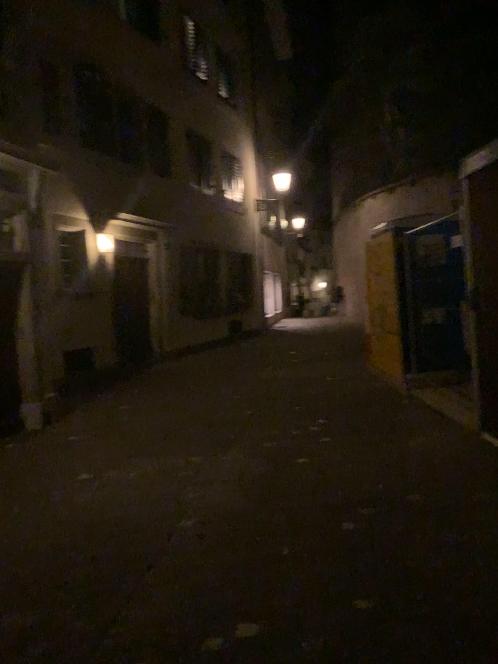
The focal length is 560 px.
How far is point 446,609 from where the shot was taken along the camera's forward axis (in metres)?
2.54

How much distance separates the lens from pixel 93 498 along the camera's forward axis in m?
4.16

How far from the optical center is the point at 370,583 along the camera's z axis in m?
2.81

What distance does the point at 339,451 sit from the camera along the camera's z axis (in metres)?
4.98

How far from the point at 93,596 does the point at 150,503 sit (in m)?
1.18

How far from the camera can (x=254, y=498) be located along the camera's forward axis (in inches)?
159

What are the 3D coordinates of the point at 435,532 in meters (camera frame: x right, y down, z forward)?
(1.12, 1.23, 3.30)

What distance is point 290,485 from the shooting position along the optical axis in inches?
167

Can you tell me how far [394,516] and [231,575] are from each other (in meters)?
1.18

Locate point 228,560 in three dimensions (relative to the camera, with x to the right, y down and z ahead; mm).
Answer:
(-111, 1339, 3156)

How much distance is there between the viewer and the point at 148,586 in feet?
9.68

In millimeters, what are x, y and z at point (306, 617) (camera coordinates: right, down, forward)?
(270, 1355, 2570)

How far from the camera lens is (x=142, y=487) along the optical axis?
435 centimetres

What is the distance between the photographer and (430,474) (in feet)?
13.9
